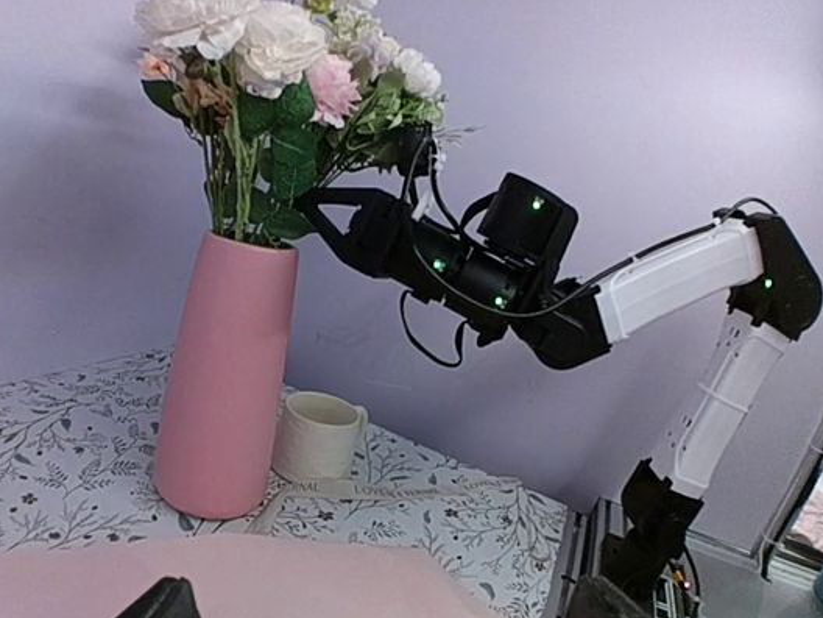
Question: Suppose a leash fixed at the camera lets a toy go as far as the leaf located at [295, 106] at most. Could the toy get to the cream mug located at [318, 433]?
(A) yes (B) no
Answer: B

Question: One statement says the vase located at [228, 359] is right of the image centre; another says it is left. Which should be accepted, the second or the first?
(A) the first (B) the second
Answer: B

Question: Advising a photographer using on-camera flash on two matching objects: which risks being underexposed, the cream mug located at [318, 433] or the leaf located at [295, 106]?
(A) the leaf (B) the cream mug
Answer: B

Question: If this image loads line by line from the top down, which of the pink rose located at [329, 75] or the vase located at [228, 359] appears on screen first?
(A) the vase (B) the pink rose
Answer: B

